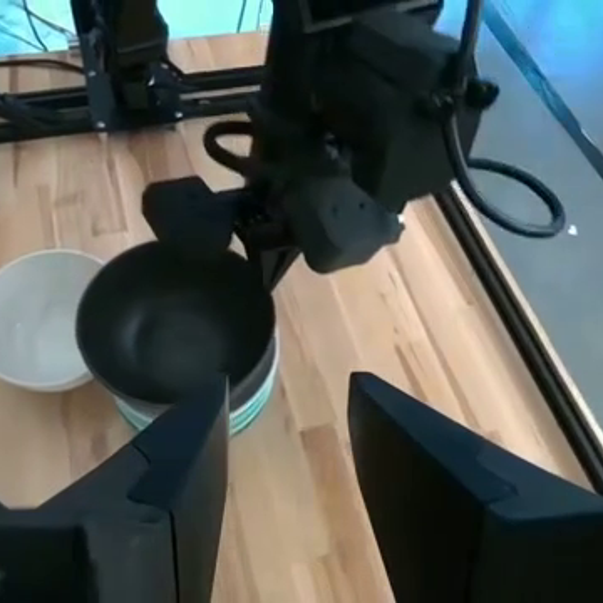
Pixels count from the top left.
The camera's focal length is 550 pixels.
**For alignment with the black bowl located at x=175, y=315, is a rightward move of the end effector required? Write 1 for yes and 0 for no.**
0

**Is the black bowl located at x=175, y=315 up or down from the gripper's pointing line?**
down

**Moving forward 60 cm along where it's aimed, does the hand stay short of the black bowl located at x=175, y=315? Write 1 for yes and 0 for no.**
0

